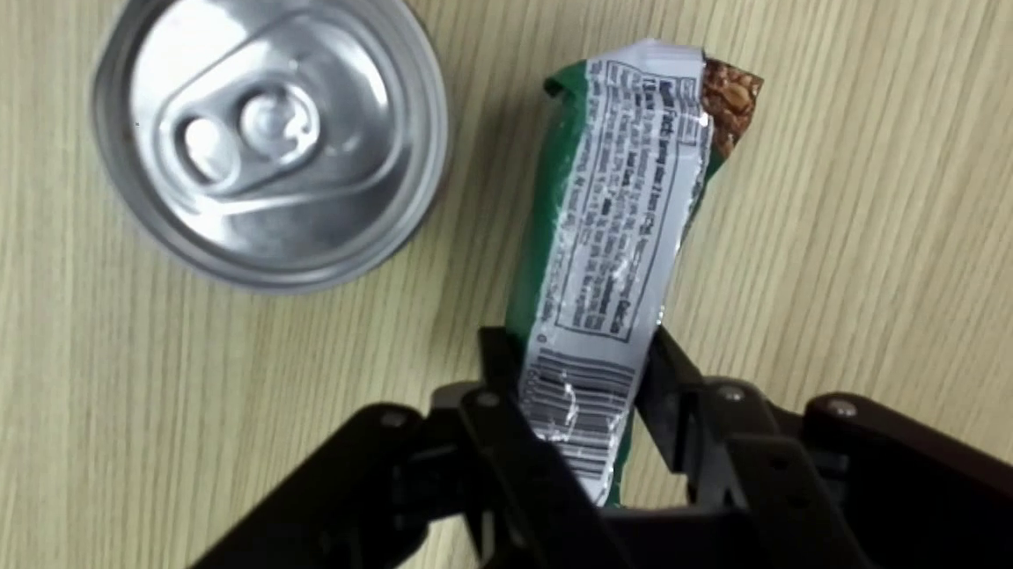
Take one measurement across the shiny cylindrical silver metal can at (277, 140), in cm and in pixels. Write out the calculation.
Real size: about 5.4 cm
Edges: (97, 140), (449, 140)
Size in pixels = 449 - 97 = 352 px
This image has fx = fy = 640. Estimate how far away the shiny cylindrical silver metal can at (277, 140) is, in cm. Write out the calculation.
Distance = focal length * real size / size in pixels = 640 * 5.4 / 352 = 9.8 cm
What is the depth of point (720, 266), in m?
0.216
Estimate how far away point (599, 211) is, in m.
0.143
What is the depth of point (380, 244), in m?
0.106
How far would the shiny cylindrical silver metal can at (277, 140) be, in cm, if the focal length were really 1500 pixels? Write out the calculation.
Distance = focal length * real size / size in pixels = 1500 * 5.4 / 352 = 23.0 cm
